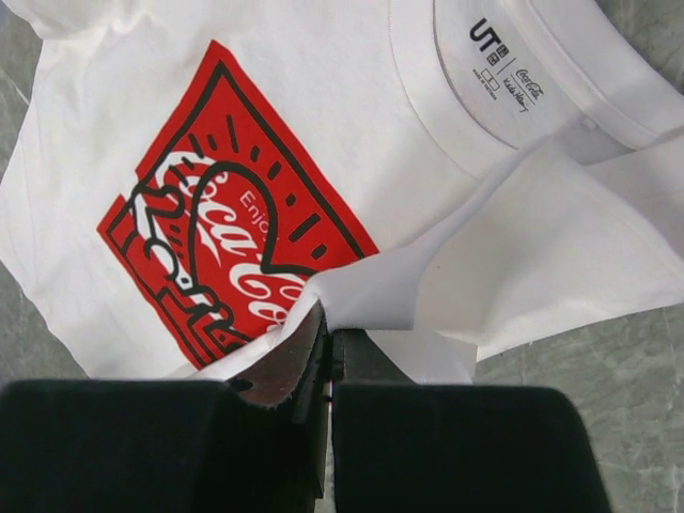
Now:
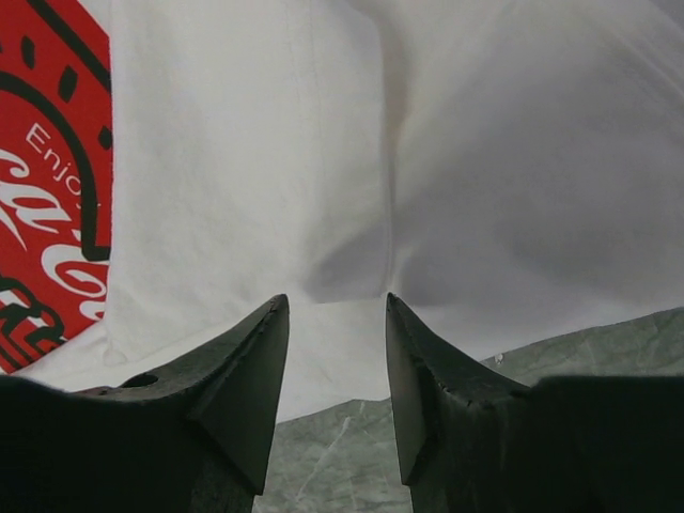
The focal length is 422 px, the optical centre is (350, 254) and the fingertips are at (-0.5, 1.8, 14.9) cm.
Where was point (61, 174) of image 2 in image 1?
[257, 220]
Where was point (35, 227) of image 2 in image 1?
[231, 251]
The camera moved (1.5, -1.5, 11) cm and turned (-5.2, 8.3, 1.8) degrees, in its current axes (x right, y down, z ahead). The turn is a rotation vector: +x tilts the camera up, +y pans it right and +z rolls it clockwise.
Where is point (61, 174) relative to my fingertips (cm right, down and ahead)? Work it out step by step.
Match in image 1: (257, 220)
Lens distortion: small
Corrected for the turn = (257, 220) rotated by (5.2, -8.3, -1.8) degrees = (187, 183)
Parallax in x = 187 - 61 = 126 px
Pixels from centre = 187 - 350 = -163 px
Depth = (focal length * move right - pixels from centre * move ahead) / parallax = (422 * 1.5 - (-163) * 11) / 126 = (633 - (-1793)) / 126 = 2426 / 126 = 19.3 cm
Right of the camera ~ -13.4 cm
Down from the camera ~ -3.7 cm
Offset = (right, down, depth) - fingertips = (-13.4, -3.7, 19.3) - (-0.5, 1.8, 14.9) = (-12.9, -5.5, 4.4) cm
Is that point where the fingertips would close? no
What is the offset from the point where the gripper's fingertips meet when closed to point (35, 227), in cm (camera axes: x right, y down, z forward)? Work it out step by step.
Match in image 1: (231, 251)
Lens distortion: small
Corrected for the turn = (231, 251) rotated by (5.2, -8.3, -1.8) degrees = (160, 216)
Parallax in x = 160 - 35 = 125 px
Pixels from centre = 160 - 350 = -190 px
Depth = (focal length * move right - pixels from centre * move ahead) / parallax = (422 * 1.5 - (-190) * 11) / 125 = (633 - (-2090)) / 125 = 2723 / 125 = 21.8 cm
Right of the camera ~ -16.5 cm
Down from the camera ~ -1.4 cm
Offset = (right, down, depth) - fingertips = (-16.5, -1.4, 21.8) - (-0.5, 1.8, 14.9) = (-16.0, -3.2, 6.9) cm
Is that point where the fingertips would close? no
